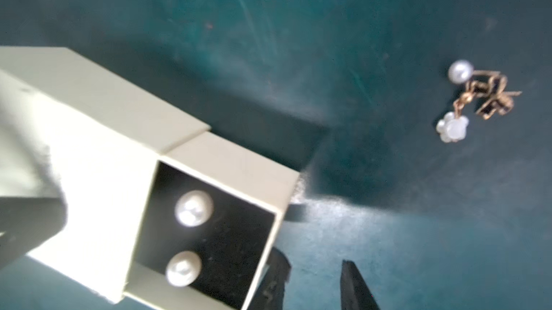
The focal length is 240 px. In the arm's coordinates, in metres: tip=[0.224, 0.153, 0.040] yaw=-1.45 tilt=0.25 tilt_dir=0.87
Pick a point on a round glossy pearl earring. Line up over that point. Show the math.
Round glossy pearl earring: pixel (182, 272)
Going straight down, the gripper lands at: (313, 225)
Gap right in the image ~ -0.054 m
Gap up in the image ~ -0.009 m
Image right, in the arm's axes = (cos(yaw), sin(yaw)) = (cos(-1.45), sin(-1.45)) = (0.121, -0.993)
Image up, in the arm's axes = (-sin(yaw), cos(yaw)) = (0.993, 0.121)
Move = gap right * image right + gap up * image up = -0.054 * (0.121, -0.993) + (-0.009) * (0.993, 0.121) = (-0.015, 0.053) m
Target = tip + move = (0.224, 0.153) + (-0.015, 0.053) = (0.209, 0.206) m
Length of the move = sqrt((-0.015)**2 + 0.053**2) = 0.055 m
Already lined up (within 0.02 m)? 0.055 >= 0.02, so no
